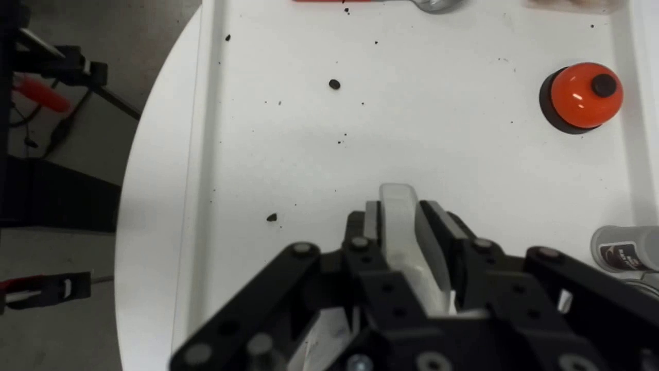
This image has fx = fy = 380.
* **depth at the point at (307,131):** 15 in.
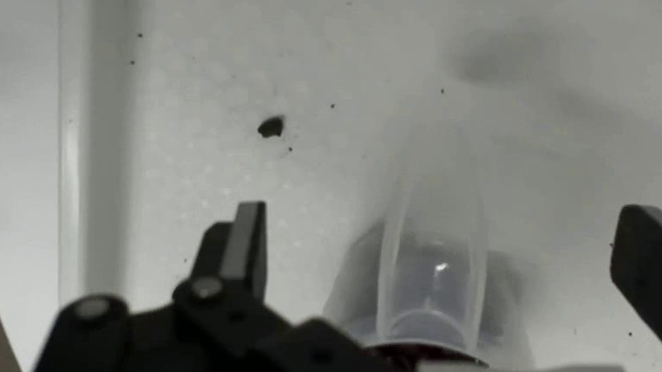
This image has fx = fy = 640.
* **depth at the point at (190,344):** 4 in.
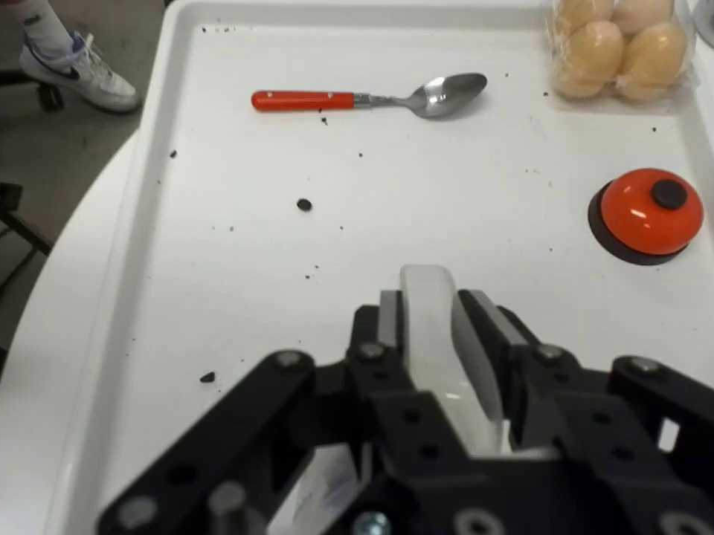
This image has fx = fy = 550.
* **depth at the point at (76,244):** 16 in.
